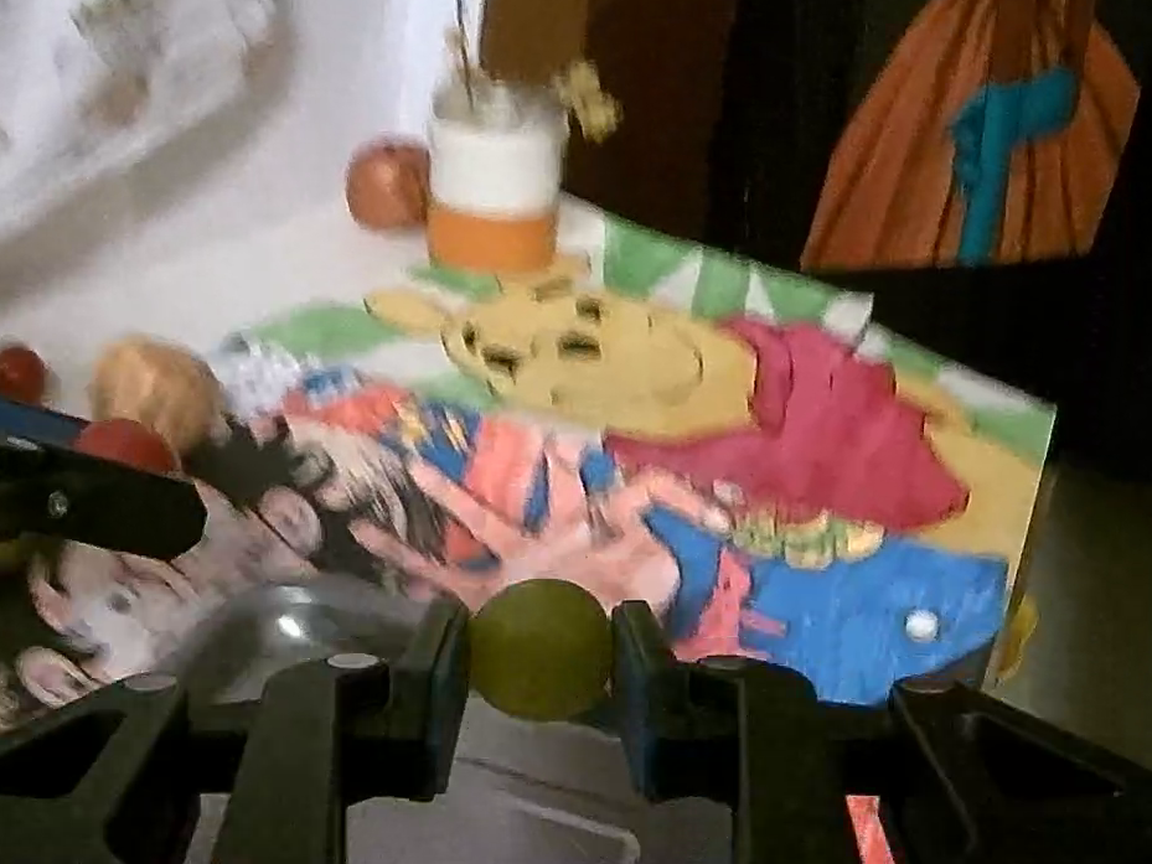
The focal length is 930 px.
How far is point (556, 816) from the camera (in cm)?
23.8
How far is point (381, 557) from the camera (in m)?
0.334
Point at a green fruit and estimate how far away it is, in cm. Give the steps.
Location: (538, 635)
Edges: (541, 579), (541, 720)
Span in pixels = 720 - 579 = 141 px
Actual span ≈ 2.1 cm
Depth = focal length · actual span / span in pixels = 930 · 2.1 / 141 = 13.9 cm
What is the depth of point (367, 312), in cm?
49.7
